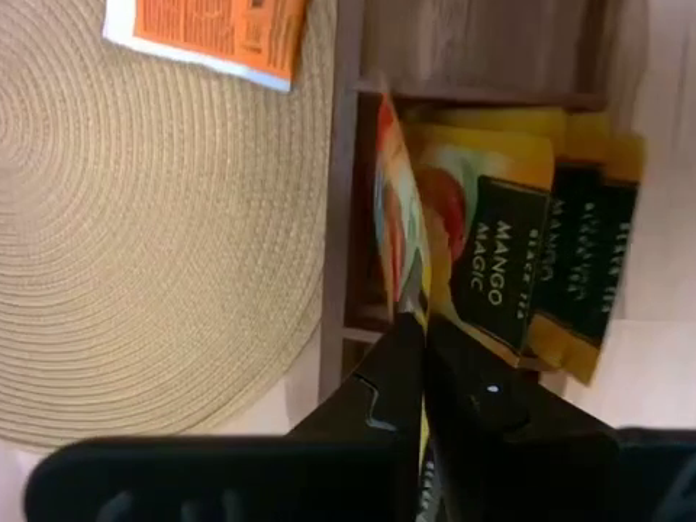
Let me know the depth of the spot at <7, 247>. Give it in millimeters. Answer: 248 mm.
Given 200 mm, is the spot at <447, 334> nearer the camera than that? Yes or no? Answer: Yes
The spot at <569, 241> and the spot at <680, 163>: distance? Give it in millimeters. Answer: approx 75 mm
Let me know the depth of the spot at <569, 241>. Give it in millimeters. Answer: The spot at <569, 241> sits about 119 mm away.
